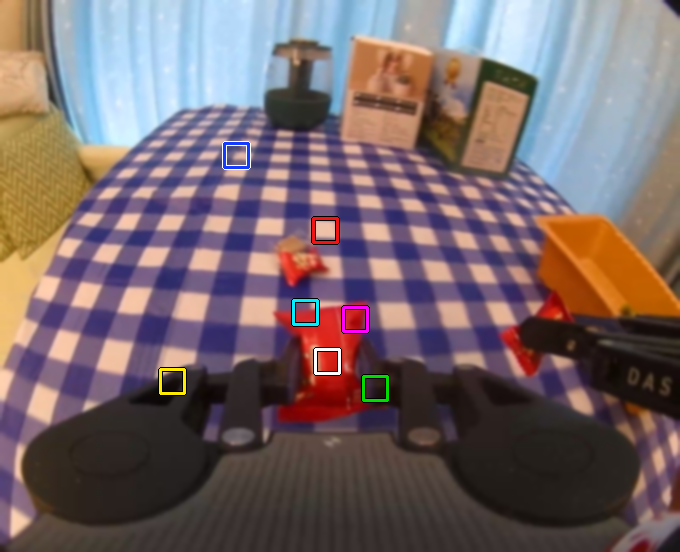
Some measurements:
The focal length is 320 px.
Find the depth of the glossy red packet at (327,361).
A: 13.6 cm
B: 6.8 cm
A: 13.6 cm

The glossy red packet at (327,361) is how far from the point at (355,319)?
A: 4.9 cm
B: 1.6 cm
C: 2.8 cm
C: 2.8 cm

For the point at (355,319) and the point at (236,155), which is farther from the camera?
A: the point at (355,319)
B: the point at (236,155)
B: the point at (236,155)

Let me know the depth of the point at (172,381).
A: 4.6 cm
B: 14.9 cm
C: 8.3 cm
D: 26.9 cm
C: 8.3 cm

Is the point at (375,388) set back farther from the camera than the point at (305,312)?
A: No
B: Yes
A: No

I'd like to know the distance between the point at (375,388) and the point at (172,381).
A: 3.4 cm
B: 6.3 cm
B: 6.3 cm

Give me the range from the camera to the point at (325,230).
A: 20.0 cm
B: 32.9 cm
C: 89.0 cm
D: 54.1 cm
B: 32.9 cm

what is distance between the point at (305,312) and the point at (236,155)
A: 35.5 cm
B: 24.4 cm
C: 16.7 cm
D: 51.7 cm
A: 35.5 cm

